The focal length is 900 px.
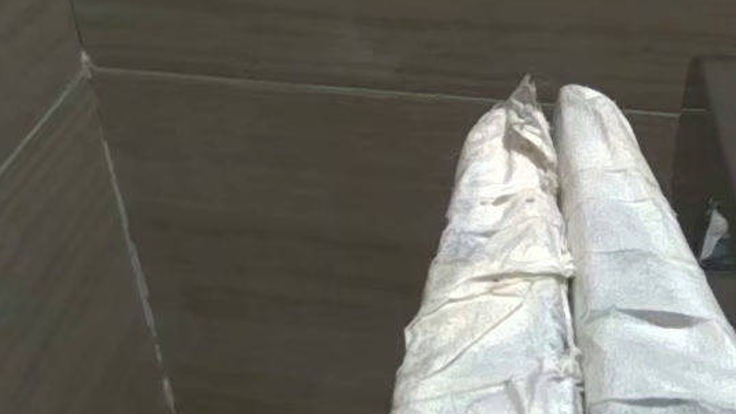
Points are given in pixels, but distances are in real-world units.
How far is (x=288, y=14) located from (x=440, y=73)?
3.26 inches

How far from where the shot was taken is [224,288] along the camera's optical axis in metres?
0.57

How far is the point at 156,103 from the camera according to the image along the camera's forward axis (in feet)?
1.62

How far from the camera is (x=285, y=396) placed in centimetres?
63.2

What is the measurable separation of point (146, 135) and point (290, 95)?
8.8 cm

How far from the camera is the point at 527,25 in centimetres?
43.6

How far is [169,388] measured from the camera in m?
0.64

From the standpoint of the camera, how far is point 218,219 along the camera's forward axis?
1.770ft

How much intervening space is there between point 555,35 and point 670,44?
5.8 cm

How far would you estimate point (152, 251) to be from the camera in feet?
1.84

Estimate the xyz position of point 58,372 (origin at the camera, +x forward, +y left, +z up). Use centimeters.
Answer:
(47.8, 15.7, -8.4)

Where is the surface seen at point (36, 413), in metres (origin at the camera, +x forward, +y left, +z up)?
(0.458, 0.160, -0.100)

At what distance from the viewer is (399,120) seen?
1.571 ft

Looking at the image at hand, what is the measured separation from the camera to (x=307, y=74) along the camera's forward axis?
1.546ft

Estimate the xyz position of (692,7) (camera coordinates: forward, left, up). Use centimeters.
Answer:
(41.8, -15.8, 9.8)
